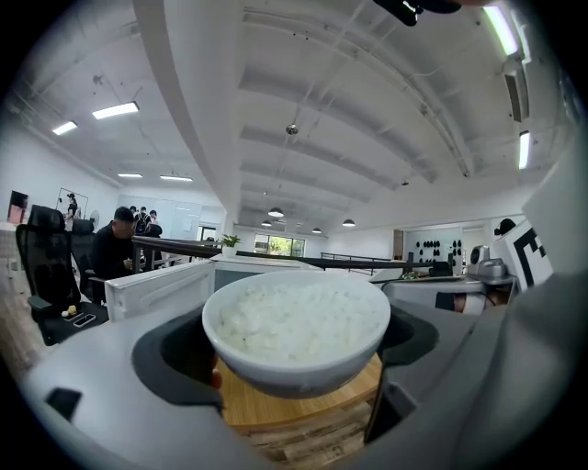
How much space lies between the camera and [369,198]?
219.94 inches

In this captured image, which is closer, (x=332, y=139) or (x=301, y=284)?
(x=301, y=284)

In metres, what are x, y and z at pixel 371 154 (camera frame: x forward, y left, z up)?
(3.237, -2.152, 2.243)

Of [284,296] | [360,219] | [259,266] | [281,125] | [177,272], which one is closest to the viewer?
[284,296]

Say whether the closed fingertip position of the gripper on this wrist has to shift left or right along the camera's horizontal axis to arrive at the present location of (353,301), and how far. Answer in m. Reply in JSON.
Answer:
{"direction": "right", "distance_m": 0.037}

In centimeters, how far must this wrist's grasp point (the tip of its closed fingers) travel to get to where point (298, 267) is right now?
44.5

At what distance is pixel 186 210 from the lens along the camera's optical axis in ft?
13.712

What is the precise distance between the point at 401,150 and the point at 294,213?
497.0cm

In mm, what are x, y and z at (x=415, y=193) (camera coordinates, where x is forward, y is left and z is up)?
(4185, -4659, 1613)

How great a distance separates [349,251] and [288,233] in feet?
9.717

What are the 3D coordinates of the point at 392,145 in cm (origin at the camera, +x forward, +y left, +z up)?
(259.7, -239.8, 218.9)

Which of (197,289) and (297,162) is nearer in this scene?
(197,289)

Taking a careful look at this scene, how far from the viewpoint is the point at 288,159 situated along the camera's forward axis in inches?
152.14

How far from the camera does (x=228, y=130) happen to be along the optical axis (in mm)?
2080

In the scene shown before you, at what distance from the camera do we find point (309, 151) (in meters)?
3.444

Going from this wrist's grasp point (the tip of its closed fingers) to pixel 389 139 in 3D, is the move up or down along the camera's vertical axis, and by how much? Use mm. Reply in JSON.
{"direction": "up", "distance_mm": 2336}

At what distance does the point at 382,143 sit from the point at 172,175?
243.30 inches

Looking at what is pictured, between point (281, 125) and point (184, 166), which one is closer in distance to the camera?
point (281, 125)

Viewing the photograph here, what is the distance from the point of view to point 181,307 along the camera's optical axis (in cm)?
24.7

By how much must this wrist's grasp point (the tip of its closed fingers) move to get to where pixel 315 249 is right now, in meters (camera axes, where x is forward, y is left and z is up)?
(6.593, -1.043, -0.640)

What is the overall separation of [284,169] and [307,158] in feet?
3.045

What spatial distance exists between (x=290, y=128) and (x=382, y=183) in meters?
4.091

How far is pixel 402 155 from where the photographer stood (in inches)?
109.40

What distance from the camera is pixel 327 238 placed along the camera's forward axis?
674.6 cm

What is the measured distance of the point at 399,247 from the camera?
5.452 m

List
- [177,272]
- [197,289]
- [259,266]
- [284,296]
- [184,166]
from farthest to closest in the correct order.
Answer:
[184,166] > [259,266] > [197,289] > [177,272] > [284,296]

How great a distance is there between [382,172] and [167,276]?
5326 mm
